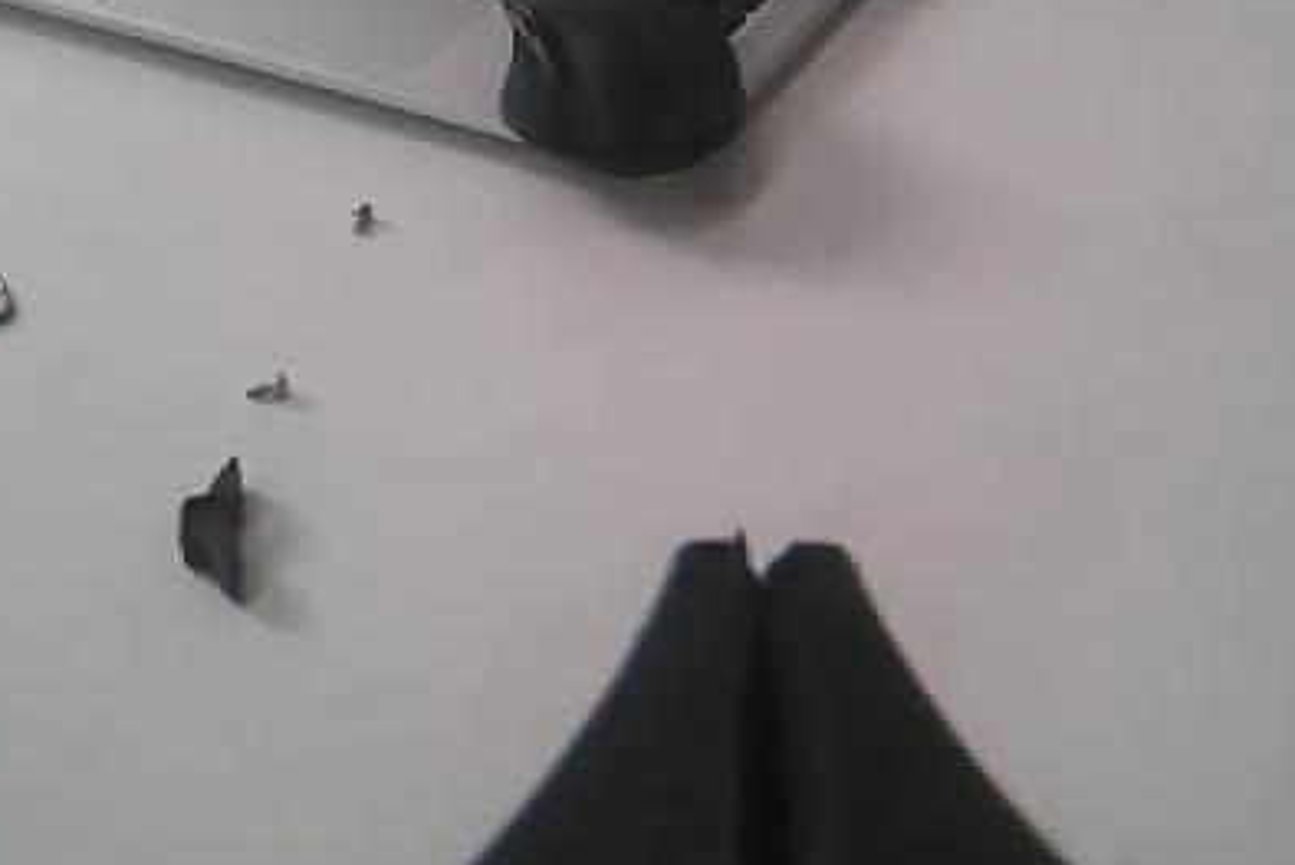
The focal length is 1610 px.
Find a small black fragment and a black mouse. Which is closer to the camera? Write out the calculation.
Small black fragment: at (208, 531), depth ≈ 33.8 cm
Black mouse: at (626, 83), depth ≈ 44.0 cm
Depths: 33.8 < 44.0
Closer: small black fragment
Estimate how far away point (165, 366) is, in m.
0.392
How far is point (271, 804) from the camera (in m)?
0.293
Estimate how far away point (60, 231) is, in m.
0.438
